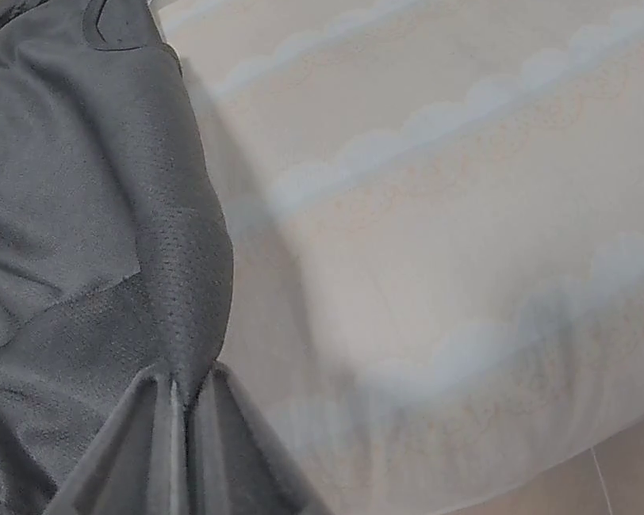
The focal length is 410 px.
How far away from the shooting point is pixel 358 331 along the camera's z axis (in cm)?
13.9

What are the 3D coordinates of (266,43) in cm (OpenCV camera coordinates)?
(-2.4, -10.9, 19.5)

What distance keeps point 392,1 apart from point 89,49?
6.88 inches

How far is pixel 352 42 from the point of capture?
0.184 metres

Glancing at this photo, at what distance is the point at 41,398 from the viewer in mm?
124

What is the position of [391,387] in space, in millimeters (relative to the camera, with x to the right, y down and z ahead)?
(22, 40, 133)

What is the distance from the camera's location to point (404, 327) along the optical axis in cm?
13.7

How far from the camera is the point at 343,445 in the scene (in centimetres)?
13.0

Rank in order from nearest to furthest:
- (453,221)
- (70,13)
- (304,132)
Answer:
(453,221) → (304,132) → (70,13)

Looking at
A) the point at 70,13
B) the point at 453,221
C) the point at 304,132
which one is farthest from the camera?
the point at 70,13

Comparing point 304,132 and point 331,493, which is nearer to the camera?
point 331,493

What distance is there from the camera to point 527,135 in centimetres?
15.3

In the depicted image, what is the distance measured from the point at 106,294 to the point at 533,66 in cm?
19.2

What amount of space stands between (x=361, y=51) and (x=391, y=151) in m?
0.058

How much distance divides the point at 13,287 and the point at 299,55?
0.566ft

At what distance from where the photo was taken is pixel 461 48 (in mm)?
172

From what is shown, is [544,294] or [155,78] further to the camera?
[155,78]

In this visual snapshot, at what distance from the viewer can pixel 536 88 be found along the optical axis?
159 millimetres

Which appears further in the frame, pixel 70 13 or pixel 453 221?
pixel 70 13

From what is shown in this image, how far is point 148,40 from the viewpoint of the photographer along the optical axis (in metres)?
0.200

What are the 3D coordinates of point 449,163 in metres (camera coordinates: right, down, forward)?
(0.048, -0.032, 0.154)

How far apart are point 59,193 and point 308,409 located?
138 mm
